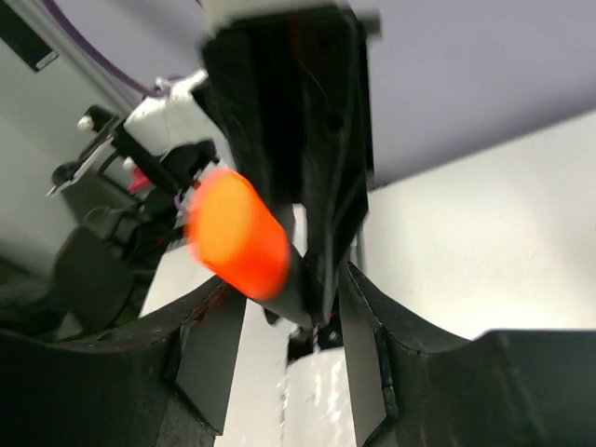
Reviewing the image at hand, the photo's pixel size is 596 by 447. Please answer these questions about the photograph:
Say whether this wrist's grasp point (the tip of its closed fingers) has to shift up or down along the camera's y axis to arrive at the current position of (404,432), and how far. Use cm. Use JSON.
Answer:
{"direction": "down", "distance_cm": 1.7}

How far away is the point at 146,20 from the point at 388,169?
1.804ft

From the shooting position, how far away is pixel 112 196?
8.375ft

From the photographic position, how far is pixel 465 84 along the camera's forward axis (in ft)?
2.233

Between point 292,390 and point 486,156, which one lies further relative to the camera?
point 486,156

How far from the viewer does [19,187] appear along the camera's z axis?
2.266 m

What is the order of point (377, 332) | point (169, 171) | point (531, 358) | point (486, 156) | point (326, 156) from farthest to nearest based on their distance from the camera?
point (486, 156) > point (169, 171) > point (326, 156) > point (377, 332) > point (531, 358)

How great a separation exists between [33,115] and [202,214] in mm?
2695

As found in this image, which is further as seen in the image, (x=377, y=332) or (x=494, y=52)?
(x=494, y=52)

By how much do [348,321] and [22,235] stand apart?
9.092 ft

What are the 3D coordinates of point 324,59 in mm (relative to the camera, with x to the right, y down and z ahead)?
(7, -63, 143)

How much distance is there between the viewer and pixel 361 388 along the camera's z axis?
0.089 metres

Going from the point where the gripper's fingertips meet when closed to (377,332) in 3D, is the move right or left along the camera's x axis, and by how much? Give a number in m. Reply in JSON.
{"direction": "right", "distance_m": 0.021}

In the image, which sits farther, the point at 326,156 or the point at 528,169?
the point at 528,169

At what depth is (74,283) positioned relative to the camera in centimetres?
155.0

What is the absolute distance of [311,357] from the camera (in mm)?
614

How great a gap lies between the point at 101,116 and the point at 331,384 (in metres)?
1.217

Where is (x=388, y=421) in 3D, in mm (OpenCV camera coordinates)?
(15, 37, 66)

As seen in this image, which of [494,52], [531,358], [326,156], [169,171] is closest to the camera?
[531,358]

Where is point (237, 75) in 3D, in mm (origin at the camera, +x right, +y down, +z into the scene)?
(-29, -60, 150)

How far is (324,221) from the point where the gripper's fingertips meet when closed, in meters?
0.023

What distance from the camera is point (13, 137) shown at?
7.453 feet

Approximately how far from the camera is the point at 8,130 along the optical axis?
7.386 feet

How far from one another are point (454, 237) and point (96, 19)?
718 mm

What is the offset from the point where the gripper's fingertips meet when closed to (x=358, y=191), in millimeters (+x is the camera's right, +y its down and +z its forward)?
(32, -34, 38)

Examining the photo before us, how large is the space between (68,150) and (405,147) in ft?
7.707

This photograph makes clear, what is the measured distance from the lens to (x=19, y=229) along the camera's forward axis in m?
2.232
